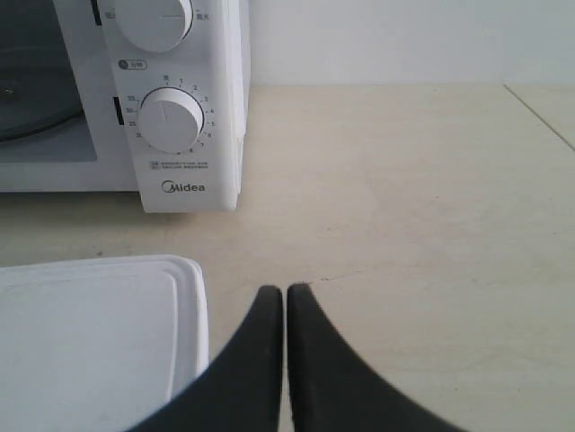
Prompt: Relative to the gripper's current aim, how far over and up or down is the microwave at (124, 94)?
Response: Left by 114 millimetres and up by 31 millimetres.

Prompt: Relative to the gripper's current aim, how far over and up or down is the white plastic container at (104, 337)?
Response: Left by 125 millimetres and down by 124 millimetres.

Prompt: Estimate depth: the white plastic container at (104, 337).
Response: Approx. 308 millimetres.

Prompt: From the tips of the fingers, how far forward along the approach axis is the microwave at (124, 94)?
Response: Approx. 223 millimetres.

